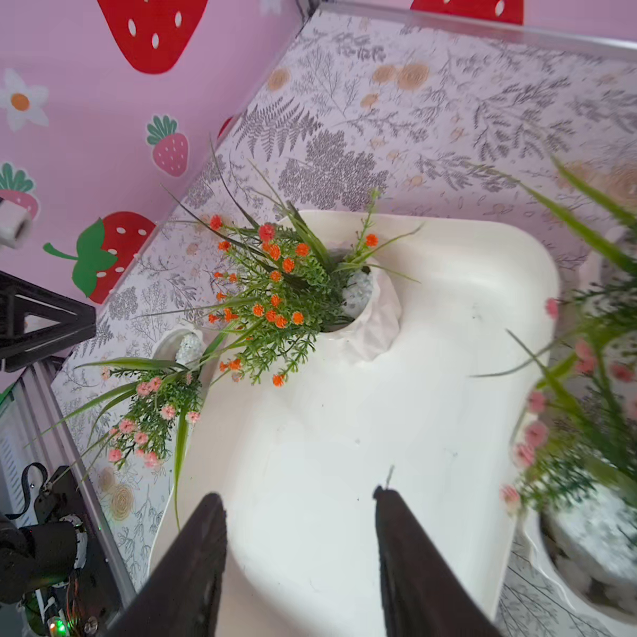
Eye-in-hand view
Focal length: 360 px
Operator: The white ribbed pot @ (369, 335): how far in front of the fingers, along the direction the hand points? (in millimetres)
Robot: Measured along the approach axis, the fingertips are short of the white ribbed pot @ (369, 335) by 203 millimetres.
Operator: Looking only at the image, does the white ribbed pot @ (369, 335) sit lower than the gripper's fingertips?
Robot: No.
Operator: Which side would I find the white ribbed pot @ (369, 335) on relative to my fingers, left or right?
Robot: With the gripper as reference, the white ribbed pot @ (369, 335) sits to the right.
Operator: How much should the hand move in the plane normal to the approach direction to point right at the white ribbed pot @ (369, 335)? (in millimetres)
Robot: The sideways and vertical offset from the gripper's axis to the white ribbed pot @ (369, 335) is 59 millimetres right and 64 millimetres down.
